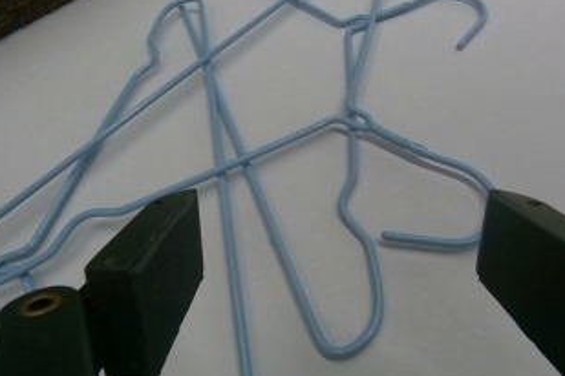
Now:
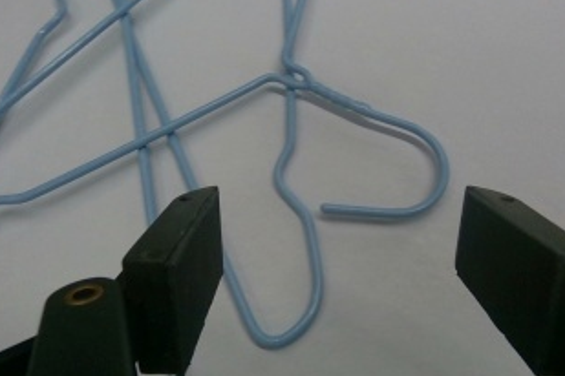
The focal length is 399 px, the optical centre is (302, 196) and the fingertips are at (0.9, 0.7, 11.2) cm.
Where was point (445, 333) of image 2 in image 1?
[498, 356]
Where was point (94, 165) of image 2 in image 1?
[178, 187]
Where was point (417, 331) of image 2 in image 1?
[473, 353]
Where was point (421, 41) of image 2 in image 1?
[470, 93]
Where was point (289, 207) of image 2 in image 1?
[352, 233]
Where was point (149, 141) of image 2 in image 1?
[226, 169]
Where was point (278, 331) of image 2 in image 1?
[342, 343]
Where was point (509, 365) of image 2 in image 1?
out of view
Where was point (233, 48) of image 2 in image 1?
[301, 93]
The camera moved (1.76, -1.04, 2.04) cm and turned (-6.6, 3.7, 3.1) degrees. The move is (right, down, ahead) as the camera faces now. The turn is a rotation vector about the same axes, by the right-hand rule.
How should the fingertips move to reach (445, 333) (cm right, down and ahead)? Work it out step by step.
In image 1: (498, 356)
Lens distortion: small
Without the rotation = (498, 356) rotated by (6.6, -3.7, -3.1) degrees = (467, 292)
Shift in y = 292 - 333 = -41 px
Pixels from centre = 292 - 196 = 96 px
Depth = (focal length * move down - pixels from centre * move ahead) / shift = (399 * (-1.04) - 96 * 2.04) / (-41) = (-414.96 - 195.84) / (-41) = -610.8 / (-41) = 14.9 cm
Right of the camera = (x - centre x) * depth / focal length = (445 - 302) * 14.9 / 399 = 5.3 cm
Down from the camera = (y - centre y) * depth / focal length = (333 - 196) * 14.9 / 399 = 5.1 cm
Offset = (right, down, depth) - fingertips = (5.3, 5.1, 14.9) - (0.9, 0.7, 11.2) = (4.4, 4.4, 3.7) cm
Between the fingers? no
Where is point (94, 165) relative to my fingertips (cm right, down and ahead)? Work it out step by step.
In image 1: (178, 187)
Lens distortion: small
Without the rotation = (178, 187) rotated by (6.6, -3.7, -3.1) degrees = (146, 148)
Shift in x = 146 - 94 = 52 px
Pixels from centre = 146 - 302 = -156 px
Depth = (focal length * move right - pixels from centre * move ahead) / shift = (399 * 1.76 - (-156) * 2.04) / 52 = (702.24 - (-318.24)) / 52 = 1020.48 / 52 = 19.6 cm
Right of the camera = (x - centre x) * depth / focal length = (94 - 302) * 19.6 / 399 = -10.2 cm
Down from the camera = (y - centre y) * depth / focal length = (165 - 196) * 19.6 / 399 = -1.5 cm
Offset = (right, down, depth) - fingertips = (-10.2, -1.5, 19.6) - (0.9, 0.7, 11.2) = (-11.1, -2.2, 8.4) cm
Between the fingers? no
